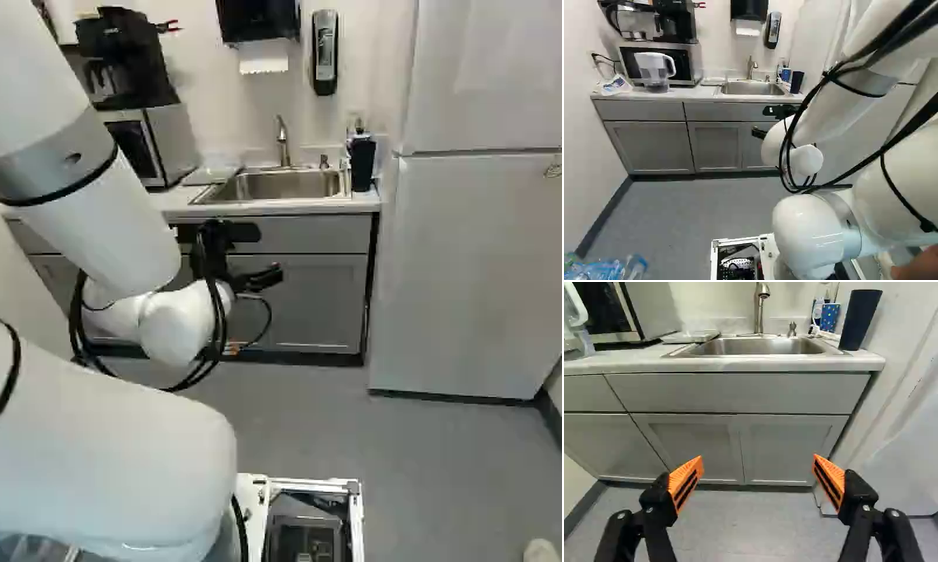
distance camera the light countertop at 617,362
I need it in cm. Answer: 45.6
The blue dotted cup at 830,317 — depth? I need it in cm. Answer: 69.6
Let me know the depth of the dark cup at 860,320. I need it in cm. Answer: 44.3
